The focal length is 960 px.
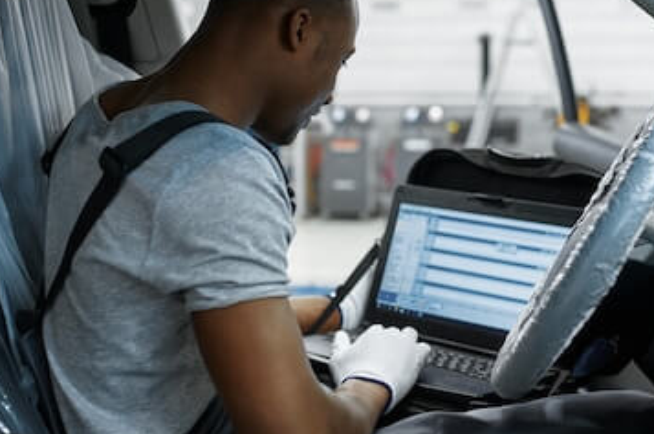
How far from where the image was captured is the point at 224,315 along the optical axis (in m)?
1.08

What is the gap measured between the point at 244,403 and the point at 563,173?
112cm

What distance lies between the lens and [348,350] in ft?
4.97

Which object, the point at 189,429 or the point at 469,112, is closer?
the point at 189,429

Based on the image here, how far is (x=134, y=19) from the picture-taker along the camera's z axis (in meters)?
2.40

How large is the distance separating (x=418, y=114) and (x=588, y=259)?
26.6ft

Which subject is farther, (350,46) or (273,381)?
(350,46)

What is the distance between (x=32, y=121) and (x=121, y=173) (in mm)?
467

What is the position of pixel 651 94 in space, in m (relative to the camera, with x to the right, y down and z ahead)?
(2.95, -1.12, 8.69)

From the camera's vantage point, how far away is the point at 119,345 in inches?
48.6

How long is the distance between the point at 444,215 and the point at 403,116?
715cm

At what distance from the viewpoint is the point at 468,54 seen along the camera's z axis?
9.52 metres

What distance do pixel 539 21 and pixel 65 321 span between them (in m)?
3.95

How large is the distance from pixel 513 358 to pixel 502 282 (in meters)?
0.83

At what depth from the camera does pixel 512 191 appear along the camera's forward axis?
81.7 inches

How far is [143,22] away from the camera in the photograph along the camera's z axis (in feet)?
7.91

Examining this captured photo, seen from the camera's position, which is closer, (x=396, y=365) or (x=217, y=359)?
(x=217, y=359)

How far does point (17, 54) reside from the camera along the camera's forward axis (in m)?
1.54

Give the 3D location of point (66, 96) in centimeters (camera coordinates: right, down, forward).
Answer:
(-45, -21, 166)

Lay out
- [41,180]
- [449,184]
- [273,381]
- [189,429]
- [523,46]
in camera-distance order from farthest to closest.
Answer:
[523,46] > [449,184] > [41,180] > [189,429] > [273,381]

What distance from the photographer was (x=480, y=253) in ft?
6.46

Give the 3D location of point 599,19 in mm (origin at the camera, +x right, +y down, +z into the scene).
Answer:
(2535, -1838, 8883)

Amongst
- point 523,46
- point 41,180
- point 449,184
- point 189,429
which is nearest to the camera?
point 189,429
